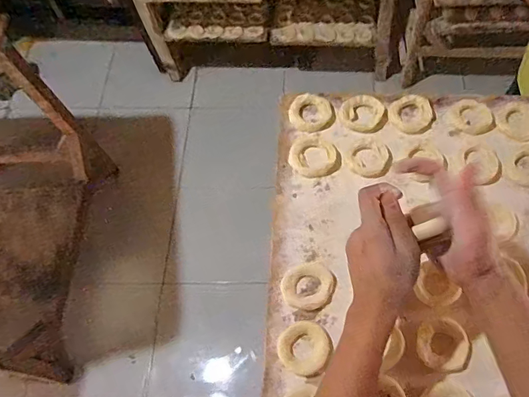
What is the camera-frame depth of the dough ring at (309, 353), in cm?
52.9
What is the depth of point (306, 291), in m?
0.56
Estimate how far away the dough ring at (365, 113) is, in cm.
66.4
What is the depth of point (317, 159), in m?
0.62
